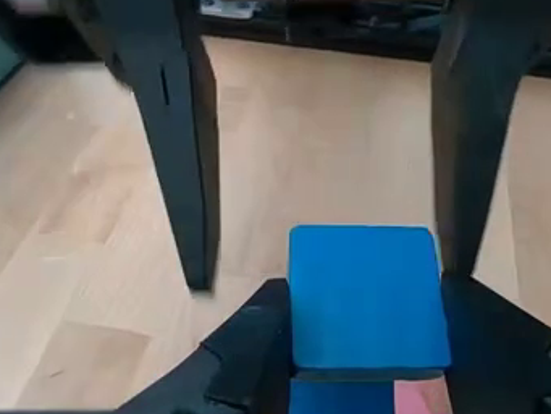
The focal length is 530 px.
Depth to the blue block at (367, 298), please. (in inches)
3.8 inches
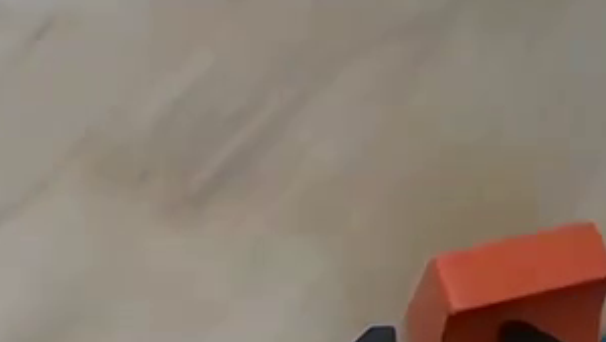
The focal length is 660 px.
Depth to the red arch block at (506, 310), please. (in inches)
3.8 inches
